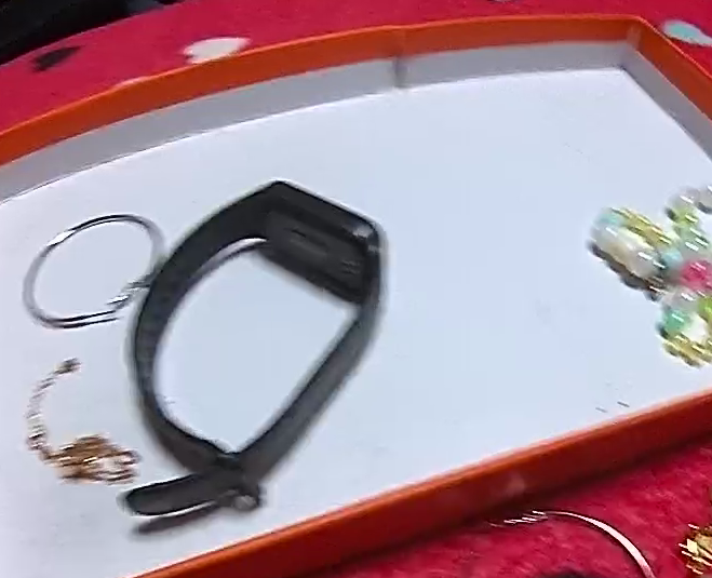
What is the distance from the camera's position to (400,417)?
17.0 cm

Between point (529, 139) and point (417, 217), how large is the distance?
65mm

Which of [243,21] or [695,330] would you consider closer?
[695,330]

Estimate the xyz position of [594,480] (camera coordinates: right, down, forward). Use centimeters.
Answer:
(6.1, 4.8, 15.7)

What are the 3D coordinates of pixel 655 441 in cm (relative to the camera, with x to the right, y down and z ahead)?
(7.4, 3.6, 14.9)

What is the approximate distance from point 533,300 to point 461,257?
0.088 ft

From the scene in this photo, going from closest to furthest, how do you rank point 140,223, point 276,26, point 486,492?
point 486,492 → point 140,223 → point 276,26

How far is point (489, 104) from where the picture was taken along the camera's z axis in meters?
0.269

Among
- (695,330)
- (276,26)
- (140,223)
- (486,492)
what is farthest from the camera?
(276,26)

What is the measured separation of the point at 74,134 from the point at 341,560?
0.196 m

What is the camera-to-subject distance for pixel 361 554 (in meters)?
0.146

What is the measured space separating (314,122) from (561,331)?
0.133 metres

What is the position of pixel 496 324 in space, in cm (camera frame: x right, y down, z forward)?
(4.0, 1.0, 18.9)

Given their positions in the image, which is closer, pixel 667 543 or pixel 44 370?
pixel 667 543

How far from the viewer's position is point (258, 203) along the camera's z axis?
0.647 feet

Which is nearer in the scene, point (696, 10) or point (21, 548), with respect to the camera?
point (21, 548)

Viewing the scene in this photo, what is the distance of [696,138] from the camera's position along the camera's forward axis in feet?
0.842

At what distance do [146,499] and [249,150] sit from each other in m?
0.149

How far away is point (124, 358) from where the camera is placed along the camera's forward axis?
0.619ft

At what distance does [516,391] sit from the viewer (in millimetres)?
173

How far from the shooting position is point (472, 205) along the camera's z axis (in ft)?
0.737

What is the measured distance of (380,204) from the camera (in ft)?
0.742

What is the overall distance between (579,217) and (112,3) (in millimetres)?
1225
